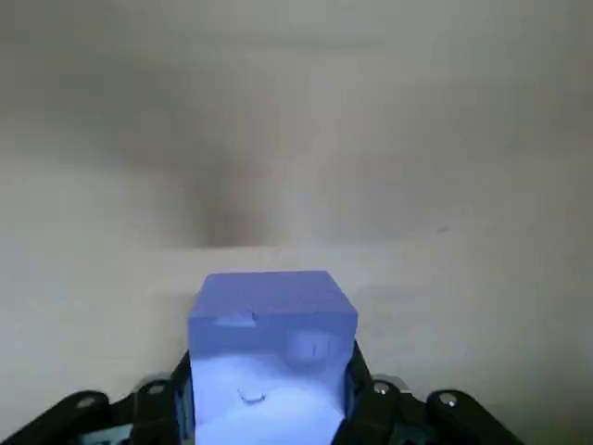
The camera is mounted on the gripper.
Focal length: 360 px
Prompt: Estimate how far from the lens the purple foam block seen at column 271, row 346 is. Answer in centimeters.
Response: 12.3 centimeters.

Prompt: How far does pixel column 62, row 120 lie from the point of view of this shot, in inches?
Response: 9.3 inches.

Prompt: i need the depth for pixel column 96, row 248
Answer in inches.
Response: 10.0 inches.

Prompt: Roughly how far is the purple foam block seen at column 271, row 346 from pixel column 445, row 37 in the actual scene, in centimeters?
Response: 26.0 centimeters.

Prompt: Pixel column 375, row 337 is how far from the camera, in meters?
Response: 0.300 meters.

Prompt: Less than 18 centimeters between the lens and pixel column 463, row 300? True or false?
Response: False.

